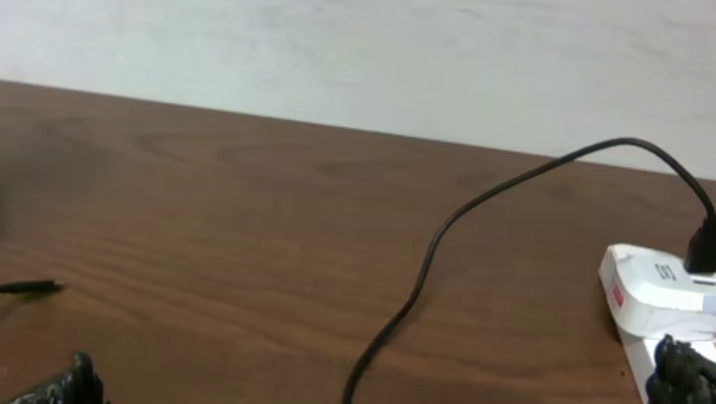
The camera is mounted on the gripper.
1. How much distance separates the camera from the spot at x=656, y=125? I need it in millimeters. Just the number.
568
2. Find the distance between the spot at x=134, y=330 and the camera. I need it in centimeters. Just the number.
33.7
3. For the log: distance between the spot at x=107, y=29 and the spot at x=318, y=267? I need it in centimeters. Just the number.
42.3
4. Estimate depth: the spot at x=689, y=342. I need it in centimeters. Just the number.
31.2
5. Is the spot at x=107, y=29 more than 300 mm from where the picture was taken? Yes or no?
yes
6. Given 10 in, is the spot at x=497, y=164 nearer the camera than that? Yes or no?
no
